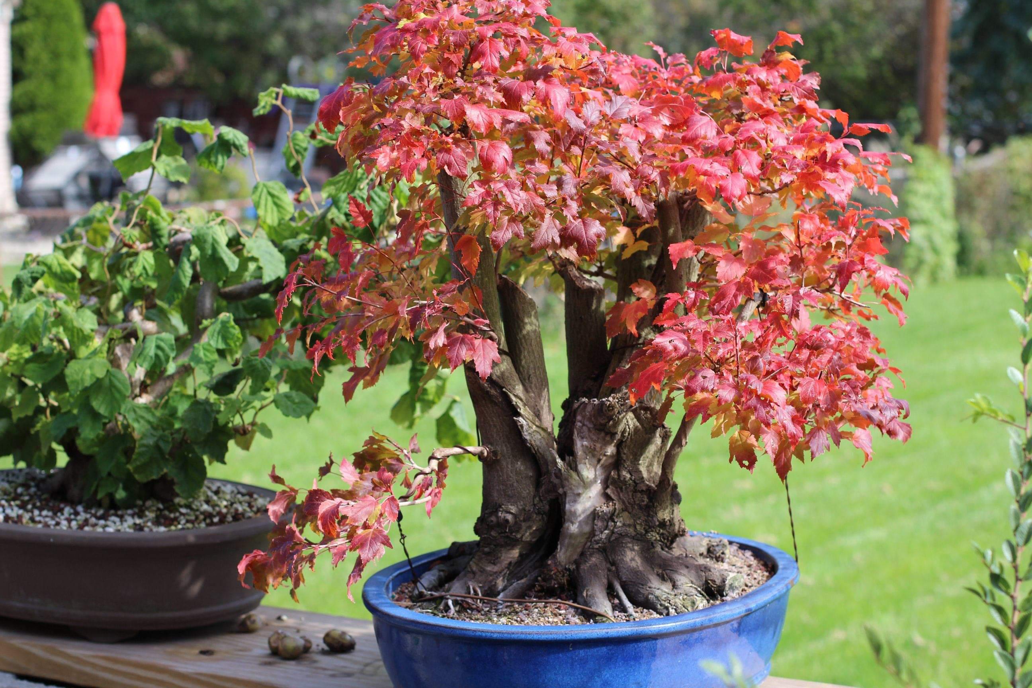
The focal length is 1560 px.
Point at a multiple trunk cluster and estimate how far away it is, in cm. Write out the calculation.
Location: (593, 449)
Edges: (567, 263), (599, 610)
Size in pixels = sqrt((599 - 567)**2 + (610 - 263)**2) = 348 px
Real size ~ 33.3 cm
Distance = focal length * real size / size in pixels = 1560 * 33.3 / 348 = 149.3 cm
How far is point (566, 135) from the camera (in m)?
1.346
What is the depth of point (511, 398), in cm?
148.8
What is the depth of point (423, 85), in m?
1.351
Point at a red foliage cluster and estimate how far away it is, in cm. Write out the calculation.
Location: (345, 512)
Edges: (241, 580), (446, 458)
Size in pixels = sqrt((446 - 241)**2 + (580 - 458)**2) = 239 px
Real size ~ 21.1 cm
Distance = focal length * real size / size in pixels = 1560 * 21.1 / 239 = 137.7 cm
